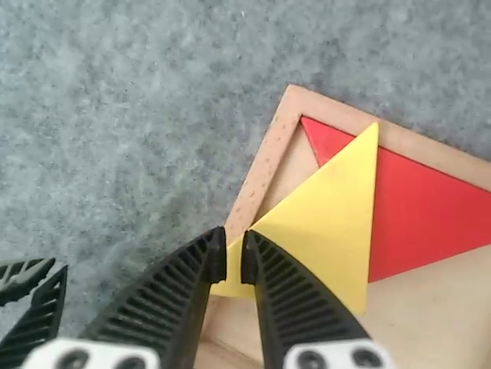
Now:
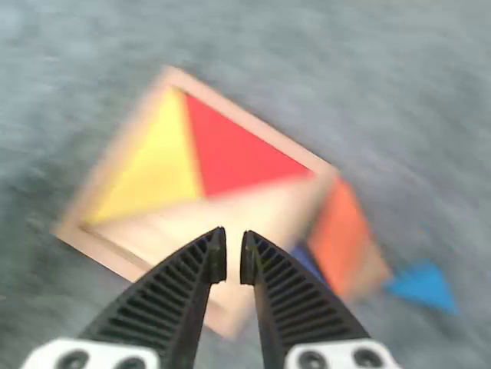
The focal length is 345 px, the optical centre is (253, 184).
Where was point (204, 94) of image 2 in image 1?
[349, 118]
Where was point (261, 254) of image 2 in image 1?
on the gripper
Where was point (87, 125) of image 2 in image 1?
[189, 188]
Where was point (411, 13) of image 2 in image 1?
out of view
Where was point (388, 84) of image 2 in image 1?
out of view
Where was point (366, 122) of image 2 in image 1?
out of view
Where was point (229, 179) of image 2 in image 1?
[409, 247]
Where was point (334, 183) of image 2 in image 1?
out of view
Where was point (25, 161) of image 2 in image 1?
[119, 246]
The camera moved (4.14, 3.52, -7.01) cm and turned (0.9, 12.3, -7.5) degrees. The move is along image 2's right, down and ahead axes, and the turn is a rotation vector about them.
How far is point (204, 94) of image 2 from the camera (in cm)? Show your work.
Same point in image 1: (349, 118)
Lens distortion: small
Corrected for the turn = (349, 118) rotated by (-0.9, -12.3, 7.5) degrees = (280, 134)
Shift in x = 280 - 204 = 76 px
Pixels from centre = 280 - 253 = 27 px
Depth = (focal length × move right - pixels from centre × move ahead) / shift = (345 × 4.14 - 27 × (-7.01)) / 76 = (1428.3 - (-189.27)) / 76 = 1617.57 / 76 = 21.3 cm
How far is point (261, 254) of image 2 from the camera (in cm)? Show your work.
Same point in image 1: it moves with the camera, so can't triangulate
Depth by eye ≈ 11.8 cm
